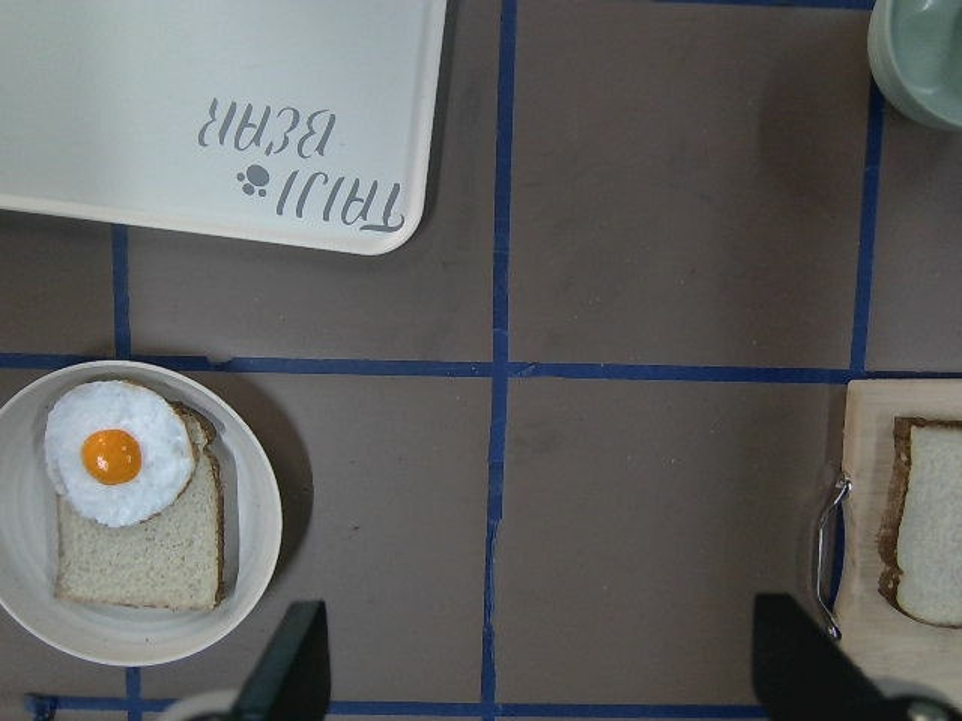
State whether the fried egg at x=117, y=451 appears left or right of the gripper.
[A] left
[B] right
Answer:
[A] left
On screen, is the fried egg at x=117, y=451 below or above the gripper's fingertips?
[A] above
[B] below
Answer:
[A] above
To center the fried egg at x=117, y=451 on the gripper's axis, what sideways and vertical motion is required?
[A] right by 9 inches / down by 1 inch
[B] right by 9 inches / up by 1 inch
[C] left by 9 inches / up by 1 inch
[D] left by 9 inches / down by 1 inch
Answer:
[D] left by 9 inches / down by 1 inch
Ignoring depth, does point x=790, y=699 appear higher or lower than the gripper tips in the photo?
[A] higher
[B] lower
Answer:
[B] lower
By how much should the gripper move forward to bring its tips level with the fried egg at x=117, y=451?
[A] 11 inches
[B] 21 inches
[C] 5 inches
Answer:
[A] 11 inches
